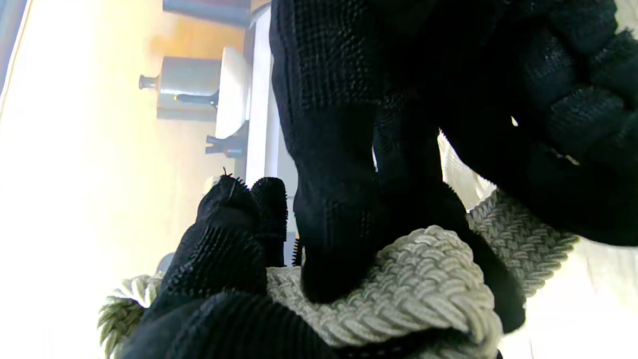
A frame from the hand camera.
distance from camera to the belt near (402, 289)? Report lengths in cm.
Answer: The camera is 6.3 cm from the belt near (402, 289).
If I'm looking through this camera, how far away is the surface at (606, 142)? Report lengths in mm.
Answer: That's 87 mm.
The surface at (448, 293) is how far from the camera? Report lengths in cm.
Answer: The surface at (448, 293) sits about 6.1 cm away.
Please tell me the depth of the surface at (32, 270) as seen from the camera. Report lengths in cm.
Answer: Roughly 36.9 cm.
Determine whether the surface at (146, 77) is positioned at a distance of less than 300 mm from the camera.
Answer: No
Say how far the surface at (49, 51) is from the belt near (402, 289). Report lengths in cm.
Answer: Just about 60.7 cm.
